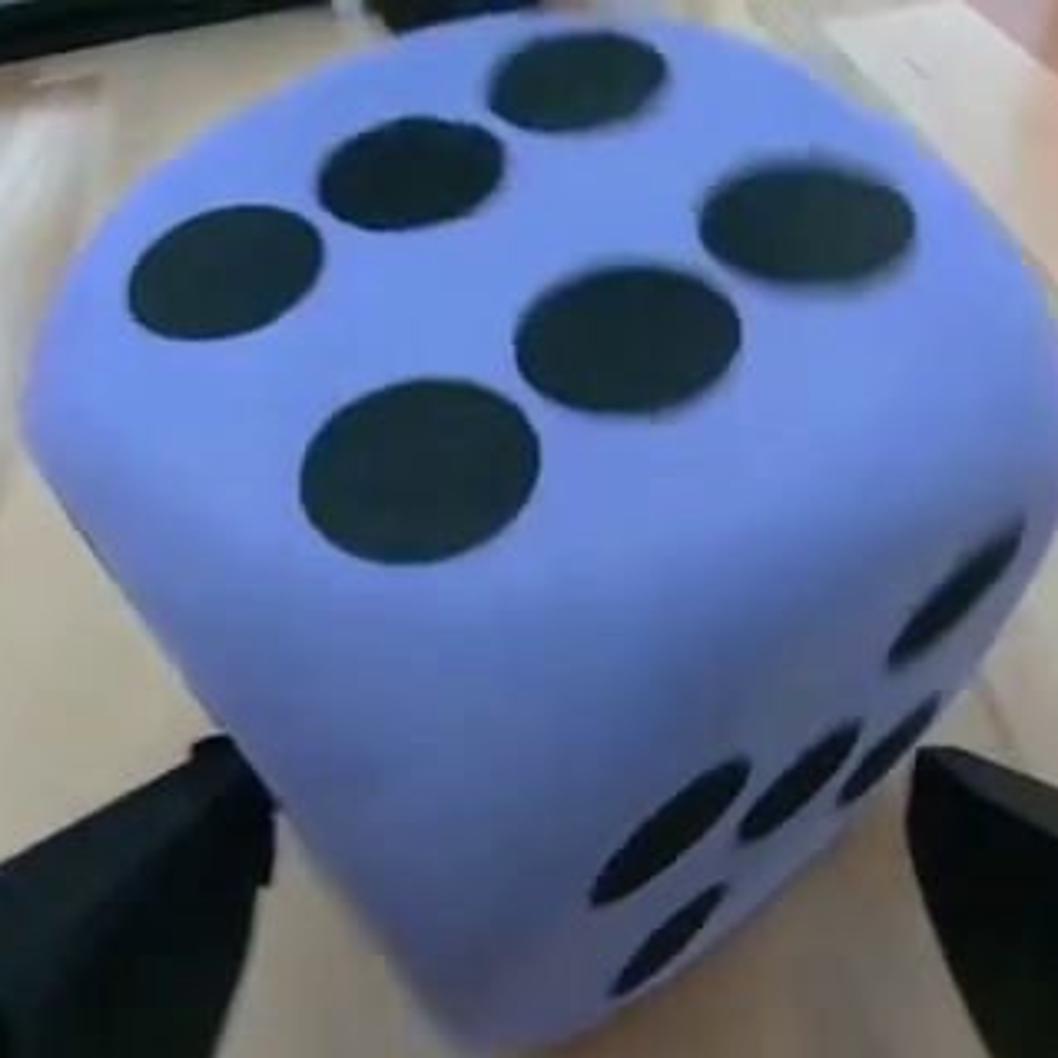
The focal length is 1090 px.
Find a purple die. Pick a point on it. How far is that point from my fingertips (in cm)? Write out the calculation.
Where the fingertips would meet: pixel (599, 786), depth ~ 10.9 cm
Purple die: pixel (552, 386), depth ~ 8.4 cm
Ahead = object depth - fingertip depth = 8.4 - 10.9 = -2.5 cm
Right of the fingertips ~ -0.6 cm
Down from the fingertips ~ -3.5 cm
Straight-line distance = sqrt(ahead**2 + right**2 + down**2) = sqrt((-2.5)**2 + (-0.6)**2 + (-3.5)**2) = 4.3 cm
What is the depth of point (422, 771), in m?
0.075
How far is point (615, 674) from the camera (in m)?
0.074
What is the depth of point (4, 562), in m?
0.206
